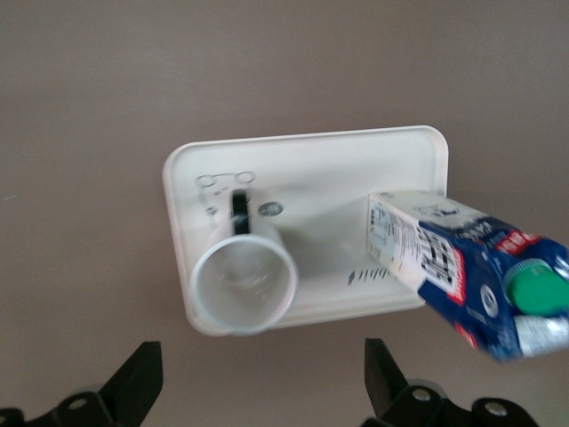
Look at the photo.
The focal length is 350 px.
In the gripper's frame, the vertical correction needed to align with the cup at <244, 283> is 3.3 cm down.
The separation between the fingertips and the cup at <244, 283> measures 23.4 cm.
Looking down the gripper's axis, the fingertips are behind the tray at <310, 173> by 21.8 cm.
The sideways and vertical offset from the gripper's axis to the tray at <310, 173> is 3.5 cm right and 9.1 cm up.
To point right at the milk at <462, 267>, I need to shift 14.0 cm right and 1.7 cm up.
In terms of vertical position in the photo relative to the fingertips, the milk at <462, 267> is further up.
